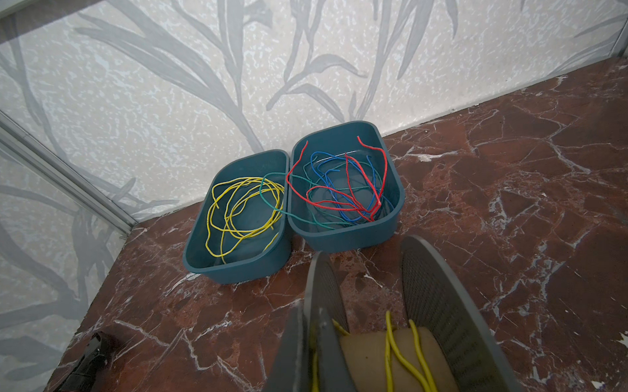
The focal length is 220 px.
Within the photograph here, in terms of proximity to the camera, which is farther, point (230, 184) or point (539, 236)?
point (230, 184)

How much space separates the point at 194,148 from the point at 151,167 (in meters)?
0.111

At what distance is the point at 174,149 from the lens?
1.596 feet

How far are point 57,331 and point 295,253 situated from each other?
0.470 metres

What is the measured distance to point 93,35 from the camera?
0.349 meters

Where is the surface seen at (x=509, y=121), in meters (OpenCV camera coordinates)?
(0.364, -0.131, 0.417)

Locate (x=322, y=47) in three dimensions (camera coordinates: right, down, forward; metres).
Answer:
(0.015, -0.257, 0.410)

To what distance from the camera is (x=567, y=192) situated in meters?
0.301

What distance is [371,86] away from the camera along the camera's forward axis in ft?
1.532

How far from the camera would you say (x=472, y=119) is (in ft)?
1.473

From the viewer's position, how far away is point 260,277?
33.5cm

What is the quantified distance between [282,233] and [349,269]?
0.106 m

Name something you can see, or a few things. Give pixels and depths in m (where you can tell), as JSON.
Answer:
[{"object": "teal bin", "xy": [236, 271], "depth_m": 0.310}, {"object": "cardboard core", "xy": [366, 357]}]

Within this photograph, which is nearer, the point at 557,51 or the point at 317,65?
the point at 317,65

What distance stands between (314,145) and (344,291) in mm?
273

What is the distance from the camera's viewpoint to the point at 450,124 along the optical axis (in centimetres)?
45.8

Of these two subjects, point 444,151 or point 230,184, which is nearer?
point 444,151

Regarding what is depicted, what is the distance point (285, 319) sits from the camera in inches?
11.63
